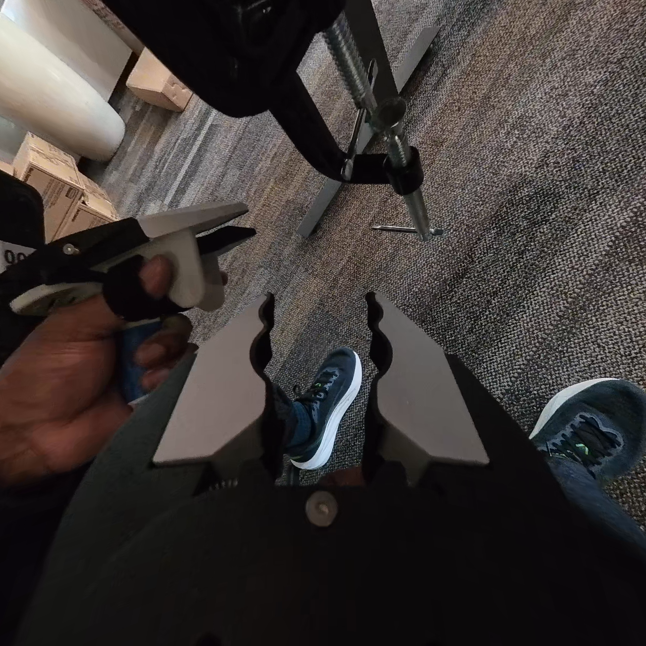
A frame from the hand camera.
The point at x=298, y=437 — depth, in millimetres?
Answer:
562 millimeters
The point at x=406, y=452 — depth, in millimetres?
Answer:
66 millimeters
The point at x=439, y=189 — depth, in millimetres?
Answer:
707 millimeters
The point at x=342, y=316 — depth, in millimetres?
Answer:
773 millimeters
The point at x=636, y=108 — depth, in millimetres?
Answer:
533 millimeters
The point at x=83, y=614 — depth, in millimetres?
Answer:
38 millimeters
